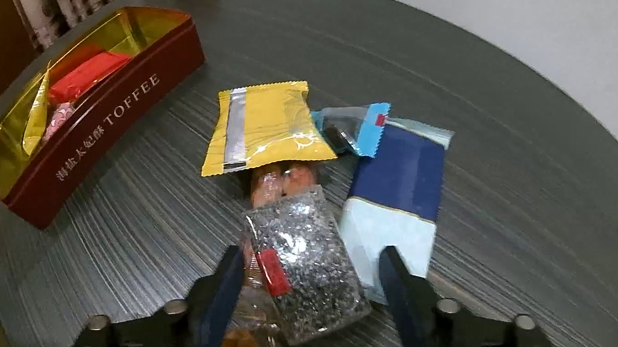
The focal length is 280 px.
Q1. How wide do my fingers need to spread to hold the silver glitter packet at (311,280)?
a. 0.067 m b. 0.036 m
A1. b

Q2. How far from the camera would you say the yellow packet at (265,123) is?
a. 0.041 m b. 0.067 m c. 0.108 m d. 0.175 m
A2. d

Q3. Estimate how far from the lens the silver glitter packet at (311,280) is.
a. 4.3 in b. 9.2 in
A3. a

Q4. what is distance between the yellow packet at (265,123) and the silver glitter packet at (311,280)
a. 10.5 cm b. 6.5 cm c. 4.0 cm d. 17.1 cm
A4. a

